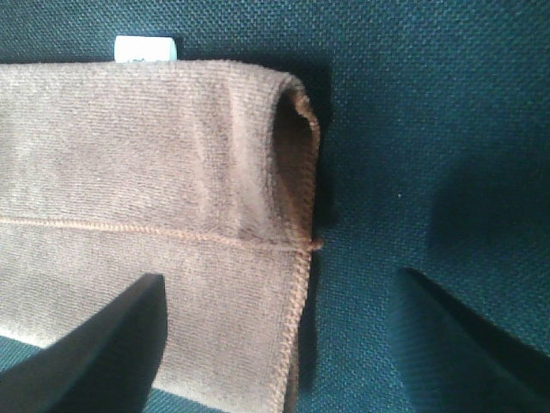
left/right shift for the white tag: left: 2 in
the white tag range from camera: 6 in
